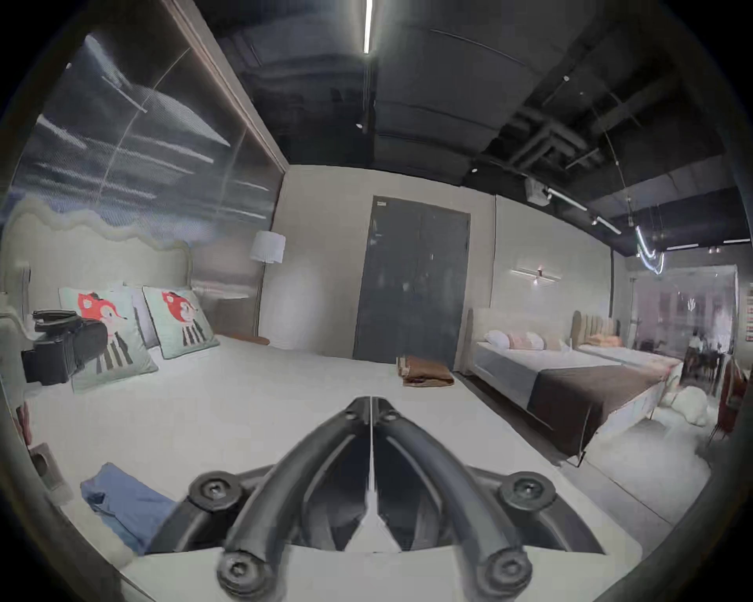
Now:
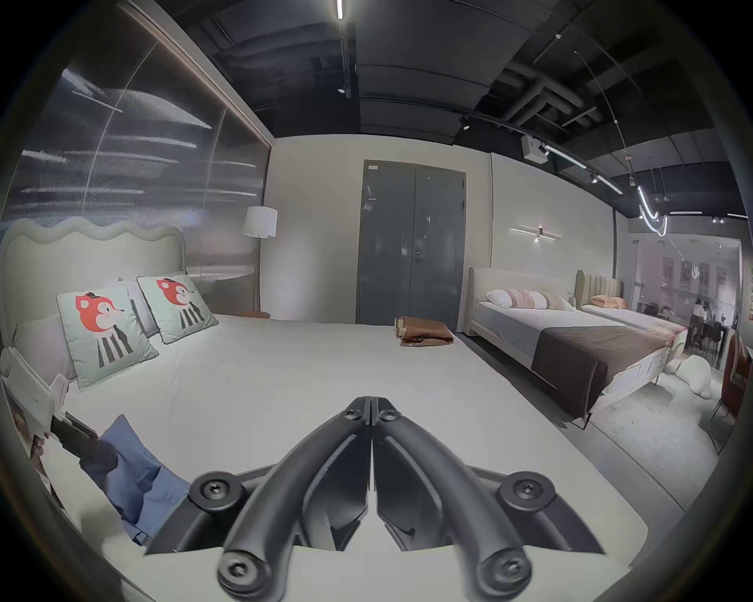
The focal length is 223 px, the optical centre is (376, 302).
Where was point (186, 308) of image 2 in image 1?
[189, 326]
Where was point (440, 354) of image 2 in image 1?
[441, 393]
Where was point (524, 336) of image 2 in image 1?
[521, 377]
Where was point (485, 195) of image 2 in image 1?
[488, 236]
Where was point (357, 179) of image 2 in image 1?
[365, 214]
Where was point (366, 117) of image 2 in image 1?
[379, 153]
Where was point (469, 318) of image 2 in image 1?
[467, 358]
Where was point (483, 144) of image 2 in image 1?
[489, 186]
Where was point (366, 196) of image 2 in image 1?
[372, 232]
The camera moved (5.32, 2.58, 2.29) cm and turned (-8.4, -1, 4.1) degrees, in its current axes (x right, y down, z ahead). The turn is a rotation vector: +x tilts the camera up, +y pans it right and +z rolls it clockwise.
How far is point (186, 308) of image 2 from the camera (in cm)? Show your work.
Match in image 1: (189, 326)
Lens distortion: too large to triangulate
Depth ~ 91.3 cm
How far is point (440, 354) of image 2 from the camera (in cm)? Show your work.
Match in image 1: (441, 393)
Lens distortion: too large to triangulate
Depth ~ 94.8 cm
